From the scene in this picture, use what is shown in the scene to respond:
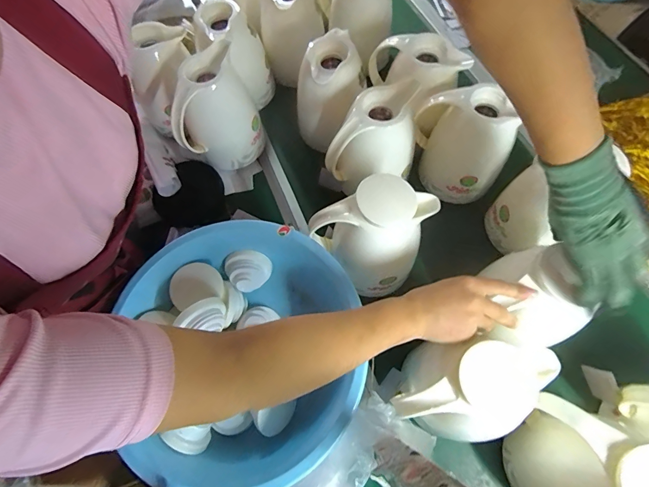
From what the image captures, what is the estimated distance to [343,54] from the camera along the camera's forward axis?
655mm

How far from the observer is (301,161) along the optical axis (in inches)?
30.51

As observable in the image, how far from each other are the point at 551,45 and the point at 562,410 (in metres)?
0.39

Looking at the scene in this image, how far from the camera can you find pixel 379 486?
0.53 meters

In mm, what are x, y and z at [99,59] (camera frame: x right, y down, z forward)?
(-151, -124, 237)

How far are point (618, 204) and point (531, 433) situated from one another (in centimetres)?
32.6

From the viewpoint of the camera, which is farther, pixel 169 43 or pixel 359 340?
pixel 169 43

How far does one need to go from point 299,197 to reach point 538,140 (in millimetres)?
482

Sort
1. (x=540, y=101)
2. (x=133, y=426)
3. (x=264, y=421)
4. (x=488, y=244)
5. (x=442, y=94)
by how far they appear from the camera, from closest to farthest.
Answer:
(x=133, y=426), (x=540, y=101), (x=264, y=421), (x=442, y=94), (x=488, y=244)

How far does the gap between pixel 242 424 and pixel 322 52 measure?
653mm

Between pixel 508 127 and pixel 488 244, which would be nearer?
pixel 508 127

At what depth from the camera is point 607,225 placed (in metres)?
0.36

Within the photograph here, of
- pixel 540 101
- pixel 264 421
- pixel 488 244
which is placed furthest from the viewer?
pixel 488 244

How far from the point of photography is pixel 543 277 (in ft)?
1.46

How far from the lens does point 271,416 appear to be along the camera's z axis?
1.758 ft

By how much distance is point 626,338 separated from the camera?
25.12 inches

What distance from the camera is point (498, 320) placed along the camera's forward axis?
446 millimetres

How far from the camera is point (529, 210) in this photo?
60.1 cm

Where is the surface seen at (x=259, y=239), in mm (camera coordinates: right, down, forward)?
(-107, -7, 588)

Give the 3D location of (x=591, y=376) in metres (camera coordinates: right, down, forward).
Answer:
(0.415, 0.206, 0.561)

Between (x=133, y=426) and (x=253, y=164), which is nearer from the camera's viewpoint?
(x=133, y=426)

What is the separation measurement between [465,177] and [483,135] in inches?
3.65

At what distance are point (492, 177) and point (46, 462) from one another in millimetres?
659
